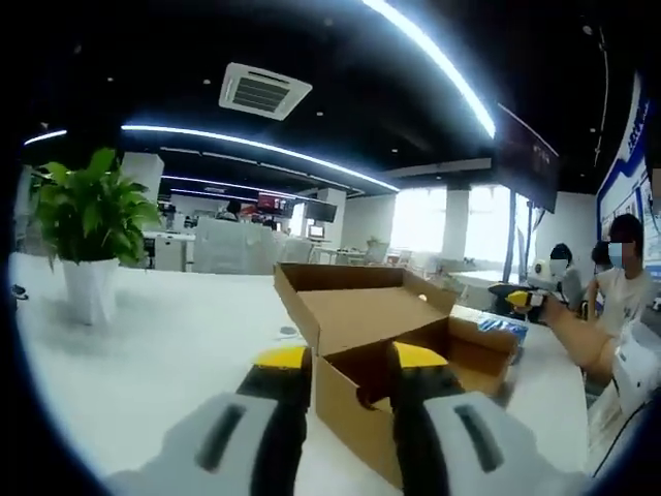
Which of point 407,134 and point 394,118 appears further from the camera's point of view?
point 407,134

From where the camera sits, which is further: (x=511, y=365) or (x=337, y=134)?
(x=337, y=134)

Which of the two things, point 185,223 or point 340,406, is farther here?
point 185,223

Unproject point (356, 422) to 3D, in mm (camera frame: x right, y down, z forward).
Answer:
(10, 154, 152)

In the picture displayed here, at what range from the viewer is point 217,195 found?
5.052 metres

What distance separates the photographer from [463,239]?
4199mm

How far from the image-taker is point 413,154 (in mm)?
3780

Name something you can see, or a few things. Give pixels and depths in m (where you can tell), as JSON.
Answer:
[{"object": "potted plant", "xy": [91, 233]}, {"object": "white bench", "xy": [155, 351]}, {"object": "dark ceiling", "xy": [310, 41]}, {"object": "square air vent", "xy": [264, 90], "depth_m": 1.777}]

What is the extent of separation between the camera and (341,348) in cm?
22.5

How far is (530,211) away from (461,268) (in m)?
3.006

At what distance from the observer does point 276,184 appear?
19.116 ft

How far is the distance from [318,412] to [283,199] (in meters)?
3.448

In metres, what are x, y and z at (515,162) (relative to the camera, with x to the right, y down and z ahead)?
(0.714, -0.371, 0.645)

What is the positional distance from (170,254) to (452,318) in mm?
2904

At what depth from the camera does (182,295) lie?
503 mm

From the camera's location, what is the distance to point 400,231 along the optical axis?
5.332m

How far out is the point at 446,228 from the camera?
449.8 cm

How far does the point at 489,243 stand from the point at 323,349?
465.8 centimetres
